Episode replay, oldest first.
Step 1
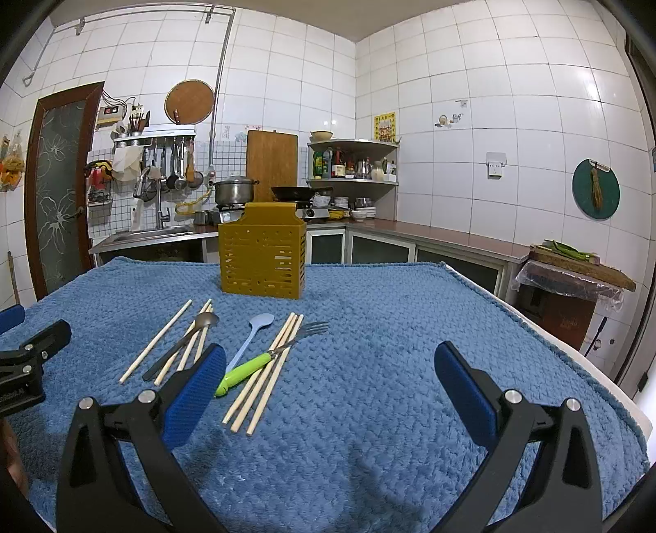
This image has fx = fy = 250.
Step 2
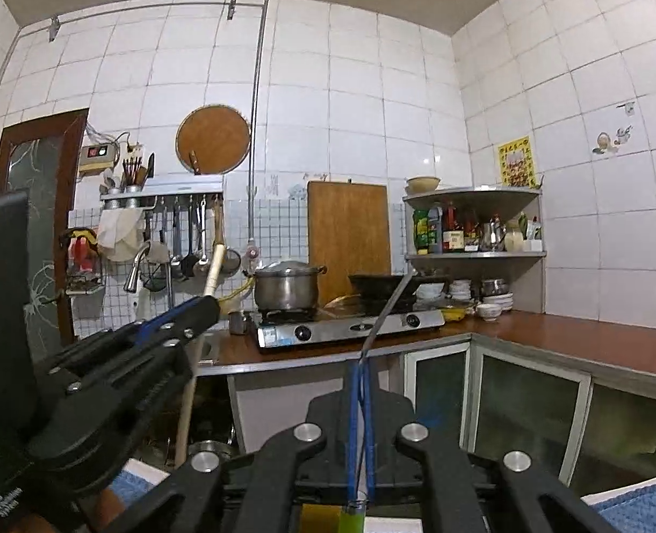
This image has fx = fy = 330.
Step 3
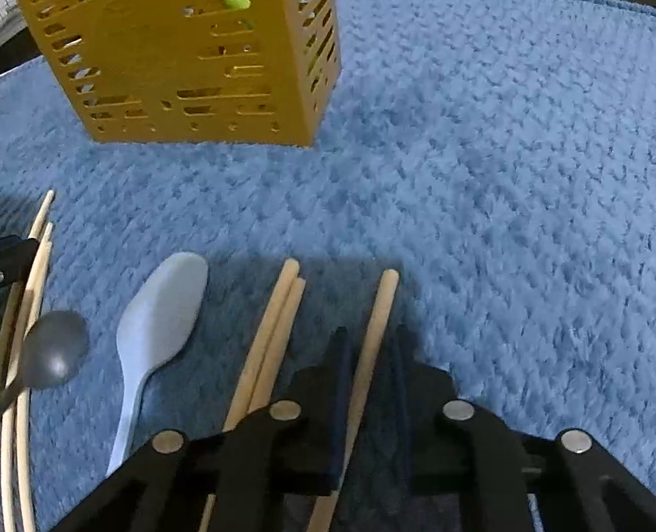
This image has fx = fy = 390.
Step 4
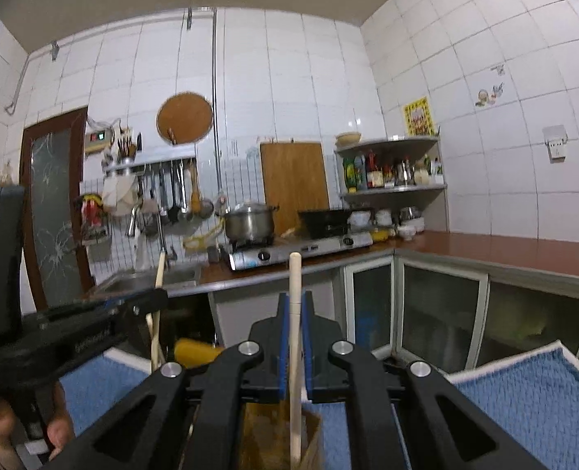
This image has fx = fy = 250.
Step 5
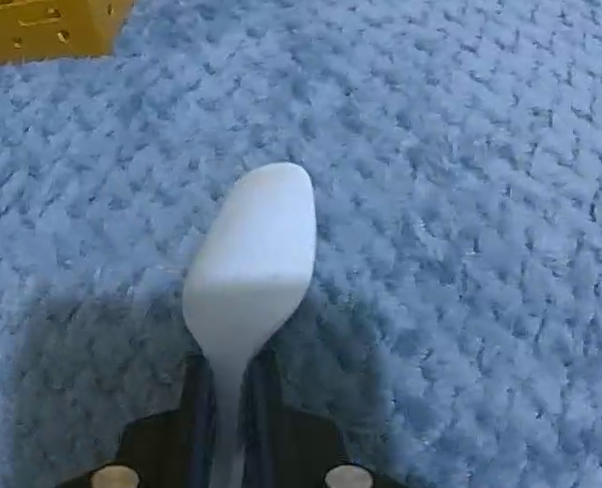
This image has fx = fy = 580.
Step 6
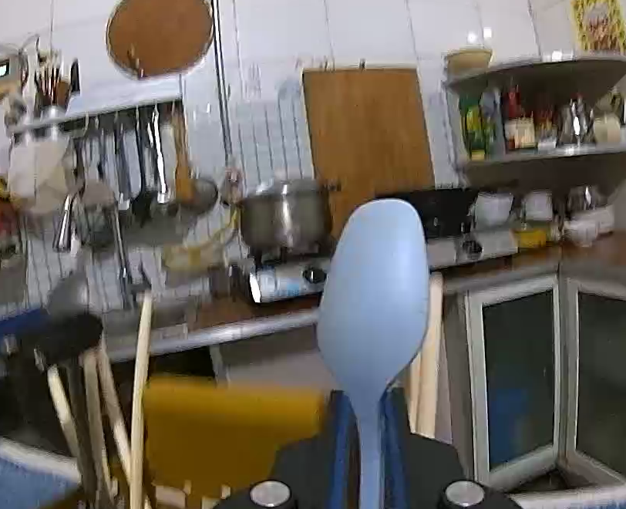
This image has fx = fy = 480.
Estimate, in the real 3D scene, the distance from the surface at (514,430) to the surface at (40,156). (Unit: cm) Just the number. 158.1
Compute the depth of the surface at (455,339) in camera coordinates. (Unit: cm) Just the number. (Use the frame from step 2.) 116.6
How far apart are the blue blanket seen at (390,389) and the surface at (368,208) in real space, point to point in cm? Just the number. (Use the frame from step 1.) 194.5
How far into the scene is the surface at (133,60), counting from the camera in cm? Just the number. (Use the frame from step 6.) 139.2
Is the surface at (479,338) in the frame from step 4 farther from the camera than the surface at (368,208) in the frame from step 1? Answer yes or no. no
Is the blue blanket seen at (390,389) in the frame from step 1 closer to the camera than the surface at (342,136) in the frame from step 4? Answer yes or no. yes
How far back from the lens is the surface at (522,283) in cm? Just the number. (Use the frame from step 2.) 154.9
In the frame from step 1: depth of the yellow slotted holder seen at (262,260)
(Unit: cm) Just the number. 42.6
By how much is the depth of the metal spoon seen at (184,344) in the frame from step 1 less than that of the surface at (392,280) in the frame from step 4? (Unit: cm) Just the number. 95.5
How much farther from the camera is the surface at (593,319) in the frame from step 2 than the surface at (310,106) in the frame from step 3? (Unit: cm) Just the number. 96.3
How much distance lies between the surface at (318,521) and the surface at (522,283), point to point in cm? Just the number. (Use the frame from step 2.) 174.5
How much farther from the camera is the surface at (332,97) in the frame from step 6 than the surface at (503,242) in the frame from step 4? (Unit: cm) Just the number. 64.3
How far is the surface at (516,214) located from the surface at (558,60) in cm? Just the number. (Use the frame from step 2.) 90.7
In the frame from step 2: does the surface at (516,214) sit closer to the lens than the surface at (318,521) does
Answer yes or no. no
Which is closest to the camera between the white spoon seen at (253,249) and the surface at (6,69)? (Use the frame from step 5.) white spoon seen at (253,249)
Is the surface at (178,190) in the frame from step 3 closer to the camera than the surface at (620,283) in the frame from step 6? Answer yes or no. yes
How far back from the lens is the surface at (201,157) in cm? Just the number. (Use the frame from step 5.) 17.5
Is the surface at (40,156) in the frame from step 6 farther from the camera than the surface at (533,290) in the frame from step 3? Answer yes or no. yes
